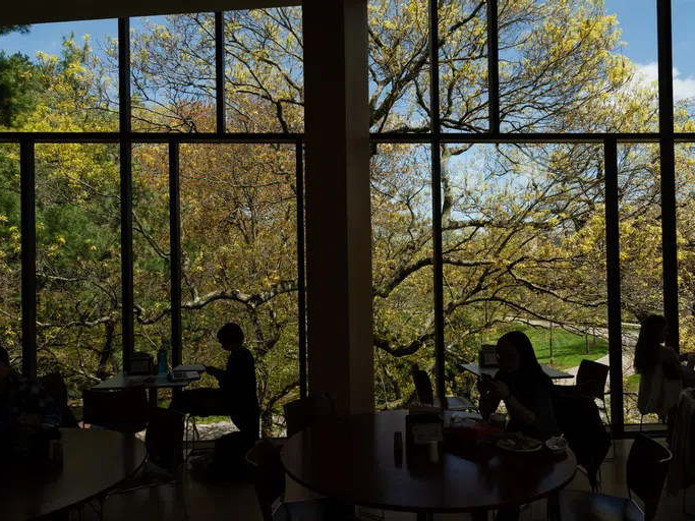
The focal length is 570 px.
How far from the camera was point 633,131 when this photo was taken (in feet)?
19.8

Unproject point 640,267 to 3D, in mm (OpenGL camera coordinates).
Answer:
(3094, -70, -5997)

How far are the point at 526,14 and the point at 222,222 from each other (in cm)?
396

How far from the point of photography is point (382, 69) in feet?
21.0

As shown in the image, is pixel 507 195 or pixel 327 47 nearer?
pixel 327 47

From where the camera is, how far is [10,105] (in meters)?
5.78

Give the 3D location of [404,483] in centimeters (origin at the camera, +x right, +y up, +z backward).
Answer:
(24, -93, -238)

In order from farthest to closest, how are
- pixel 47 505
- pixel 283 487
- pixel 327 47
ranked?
pixel 327 47 > pixel 283 487 > pixel 47 505

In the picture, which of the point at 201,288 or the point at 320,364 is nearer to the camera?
the point at 320,364

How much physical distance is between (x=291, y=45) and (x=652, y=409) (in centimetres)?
492

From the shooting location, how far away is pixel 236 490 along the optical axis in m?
4.38

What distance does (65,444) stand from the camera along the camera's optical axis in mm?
3027

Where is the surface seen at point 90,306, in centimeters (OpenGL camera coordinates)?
(-264, -47, -588)

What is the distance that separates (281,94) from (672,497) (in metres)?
4.99

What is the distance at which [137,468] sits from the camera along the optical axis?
2605 mm

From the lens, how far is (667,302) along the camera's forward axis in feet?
19.4

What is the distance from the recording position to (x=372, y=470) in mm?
2552

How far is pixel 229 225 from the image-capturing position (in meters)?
6.15

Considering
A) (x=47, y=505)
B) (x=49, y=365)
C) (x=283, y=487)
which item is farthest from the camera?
(x=49, y=365)

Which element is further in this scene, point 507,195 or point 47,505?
point 507,195

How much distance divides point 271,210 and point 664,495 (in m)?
4.34

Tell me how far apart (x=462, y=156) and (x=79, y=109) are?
158 inches

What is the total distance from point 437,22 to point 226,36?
224 cm
